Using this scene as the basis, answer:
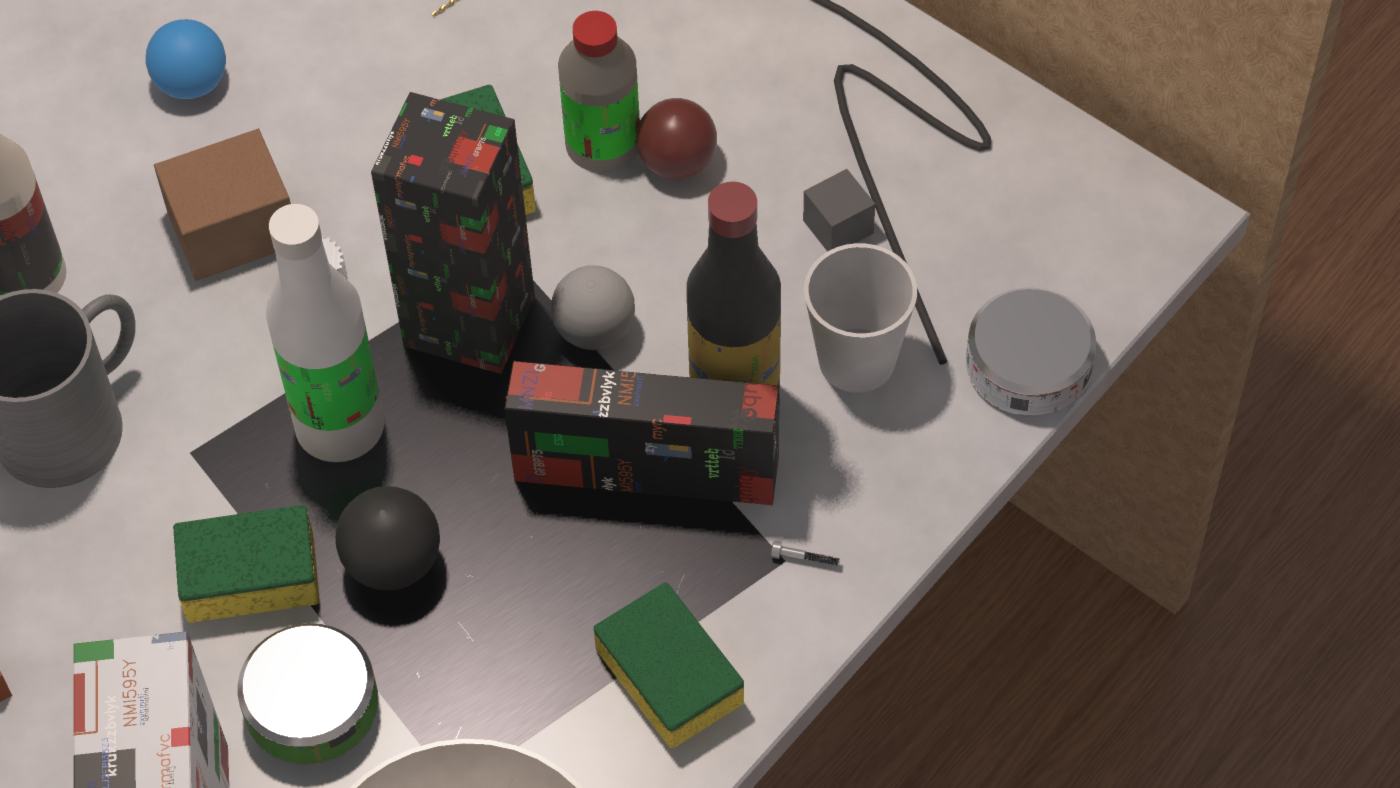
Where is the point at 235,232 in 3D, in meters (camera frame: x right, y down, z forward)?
(-0.317, -0.110, 2.024)

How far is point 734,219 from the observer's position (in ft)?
5.865

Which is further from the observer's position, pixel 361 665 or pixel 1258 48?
pixel 1258 48

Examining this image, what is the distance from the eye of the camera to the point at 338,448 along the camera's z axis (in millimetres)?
1957

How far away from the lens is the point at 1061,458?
8.345ft

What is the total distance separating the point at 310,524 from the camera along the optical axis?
1927 millimetres

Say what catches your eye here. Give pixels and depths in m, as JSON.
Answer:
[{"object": "ball", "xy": [185, 59], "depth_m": 2.090}, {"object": "can", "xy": [1030, 351], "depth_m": 1.967}]

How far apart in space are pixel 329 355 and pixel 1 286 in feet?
0.953

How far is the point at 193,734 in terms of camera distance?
1709 mm

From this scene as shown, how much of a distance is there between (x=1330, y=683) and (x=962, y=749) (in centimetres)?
32.6

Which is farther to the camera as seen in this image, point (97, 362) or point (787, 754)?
point (787, 754)

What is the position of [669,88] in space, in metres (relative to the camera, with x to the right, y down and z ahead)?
(-0.022, -0.219, 2.132)

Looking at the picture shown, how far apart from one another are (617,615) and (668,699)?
0.067 m

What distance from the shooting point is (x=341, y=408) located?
6.291 feet

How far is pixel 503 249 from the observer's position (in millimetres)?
1925

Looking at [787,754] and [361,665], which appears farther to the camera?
[787,754]

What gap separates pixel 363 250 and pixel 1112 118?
1.793 ft

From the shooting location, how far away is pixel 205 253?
2029 millimetres
